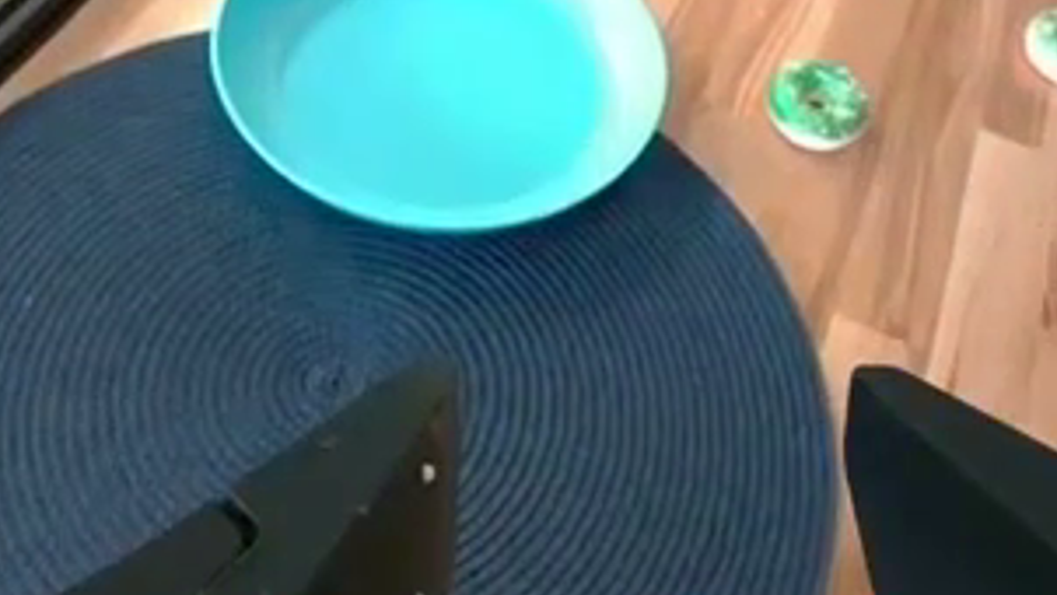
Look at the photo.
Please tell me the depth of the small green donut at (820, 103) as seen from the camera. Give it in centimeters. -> 55.9 centimeters
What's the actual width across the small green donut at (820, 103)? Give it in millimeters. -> 52 millimeters
